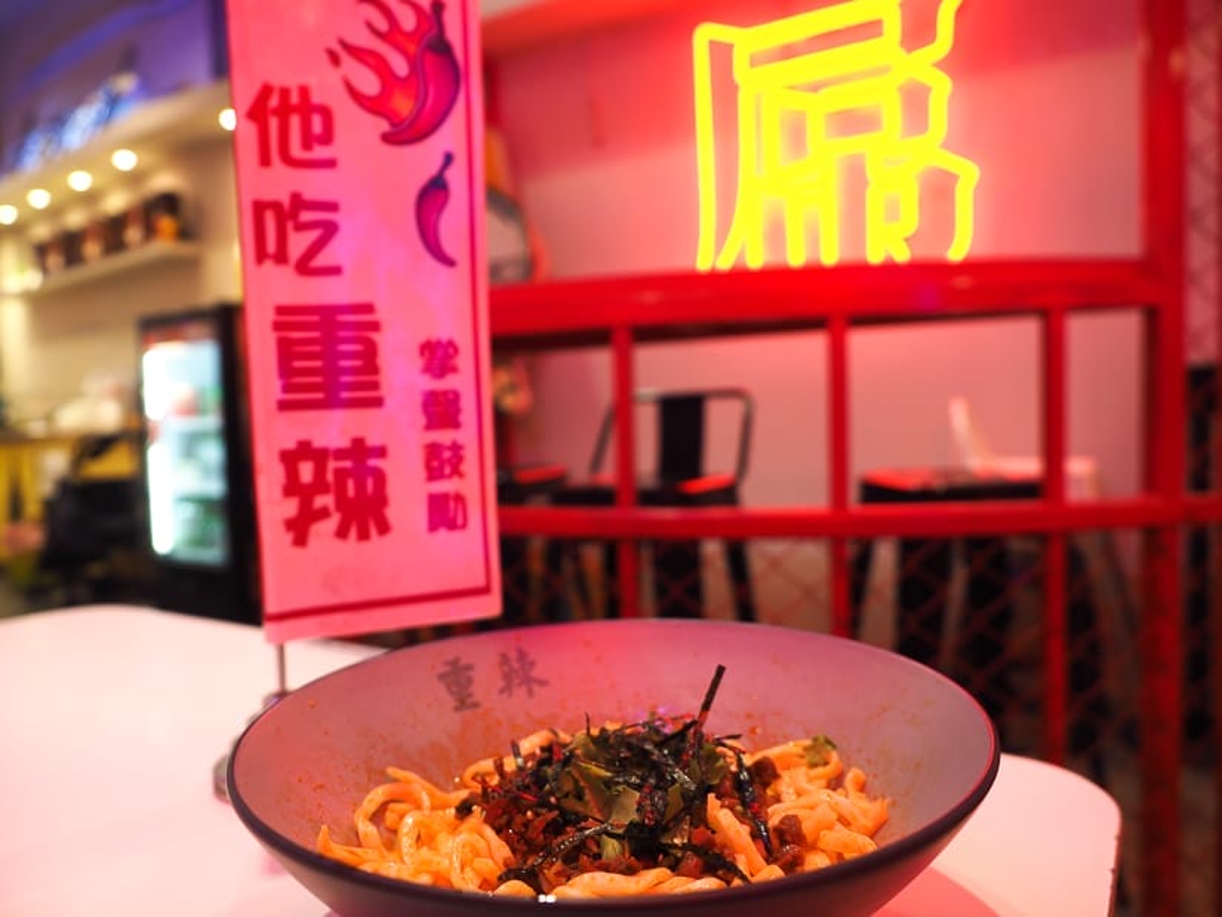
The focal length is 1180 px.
<question>how long the noodles at (619, 814) is in centimeters?</question>
<answer>14.2</answer>
<question>Okay, and how long is the shredded seaweed topping at (622, 799) in centimeters?</question>
<answer>7.4</answer>
<question>How far is the noodles at (619, 814) from me, looking through this camera in centimeters?</question>
<answer>29.3</answer>
